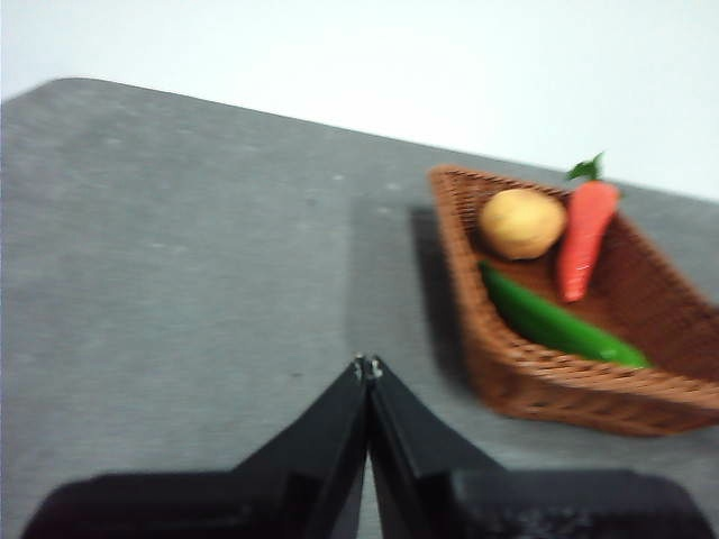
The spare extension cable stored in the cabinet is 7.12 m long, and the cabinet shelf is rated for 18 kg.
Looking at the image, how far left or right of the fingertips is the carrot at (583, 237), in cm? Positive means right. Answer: +19.1
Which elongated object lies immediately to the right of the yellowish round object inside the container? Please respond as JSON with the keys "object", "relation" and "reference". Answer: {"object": "red elongated object with a leafy top", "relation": "next to", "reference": "yellowish round object"}
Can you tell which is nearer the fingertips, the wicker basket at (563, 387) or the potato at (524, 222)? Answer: wicker basket
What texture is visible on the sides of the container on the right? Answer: A woven wicker texture
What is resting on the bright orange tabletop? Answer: The tabletop is grey rather than bright orange, and a container of produce-like items is resting on it.
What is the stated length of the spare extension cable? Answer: The spare extension cable is stated to be 7.12 m long.
